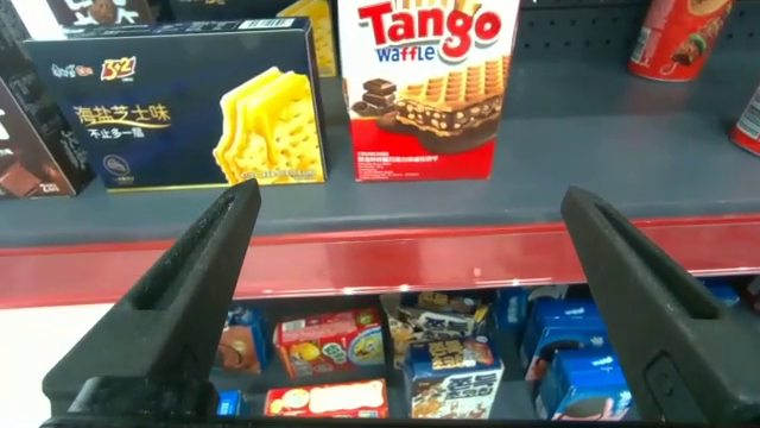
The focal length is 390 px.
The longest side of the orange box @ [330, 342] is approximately 15.6 centimetres.
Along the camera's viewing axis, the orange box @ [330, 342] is 58.2 centimetres out.
